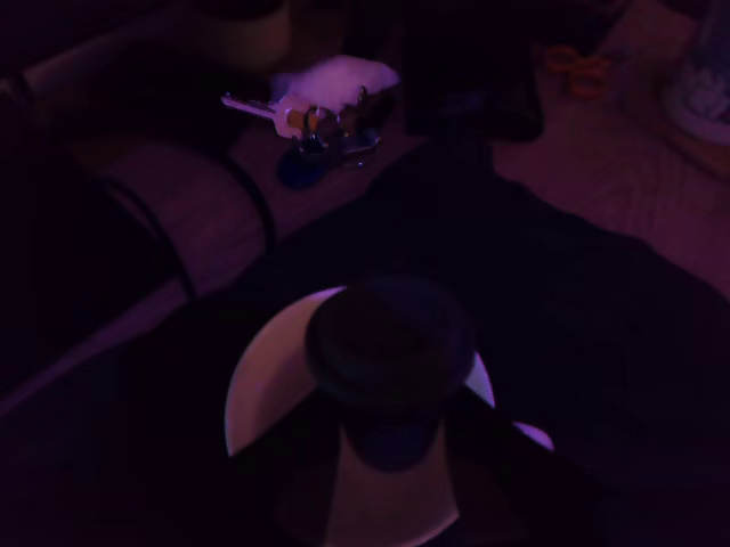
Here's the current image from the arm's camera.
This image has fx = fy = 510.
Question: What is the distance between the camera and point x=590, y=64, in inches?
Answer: approximately 14.9 in

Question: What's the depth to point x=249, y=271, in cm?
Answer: approximately 24.9 cm

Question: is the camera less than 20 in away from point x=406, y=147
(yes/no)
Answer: yes

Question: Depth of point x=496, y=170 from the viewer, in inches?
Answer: approximately 12.8 in

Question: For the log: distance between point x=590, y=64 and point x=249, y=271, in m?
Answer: approximately 0.298 m

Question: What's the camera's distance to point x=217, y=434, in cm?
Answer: approximately 20.9 cm

